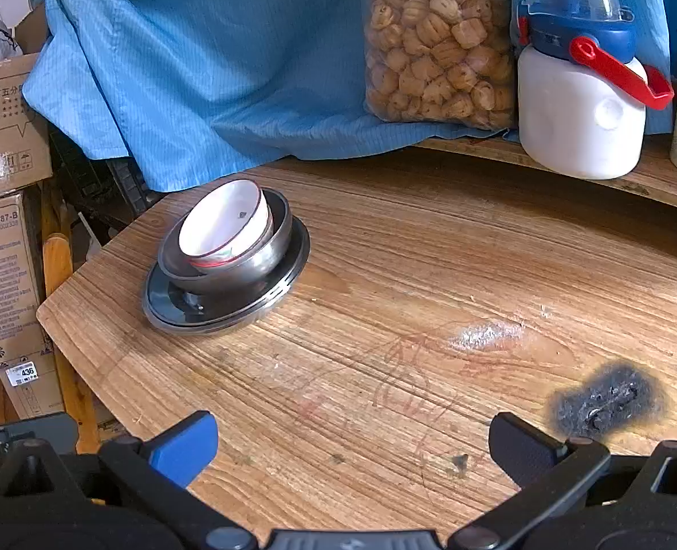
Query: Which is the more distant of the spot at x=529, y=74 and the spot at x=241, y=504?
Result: the spot at x=529, y=74
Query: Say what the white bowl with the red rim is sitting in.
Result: a metal bowl
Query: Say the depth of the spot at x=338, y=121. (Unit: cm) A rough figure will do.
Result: 46 cm
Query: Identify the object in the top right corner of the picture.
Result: It is a white bottle with a blue top and a red handle.
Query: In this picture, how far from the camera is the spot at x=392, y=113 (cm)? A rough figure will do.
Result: 42 cm
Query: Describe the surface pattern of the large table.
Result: brown wood grain
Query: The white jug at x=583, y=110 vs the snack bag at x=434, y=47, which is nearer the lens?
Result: the white jug
